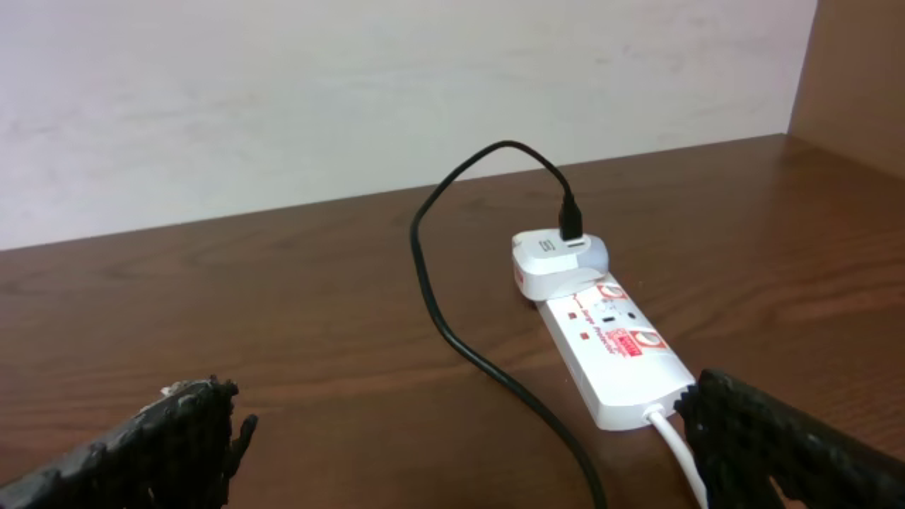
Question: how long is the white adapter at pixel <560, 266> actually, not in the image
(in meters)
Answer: ~0.070 m

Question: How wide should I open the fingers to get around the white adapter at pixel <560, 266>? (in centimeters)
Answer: ~4.9 cm

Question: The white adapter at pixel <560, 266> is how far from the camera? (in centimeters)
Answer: ~33.8 cm

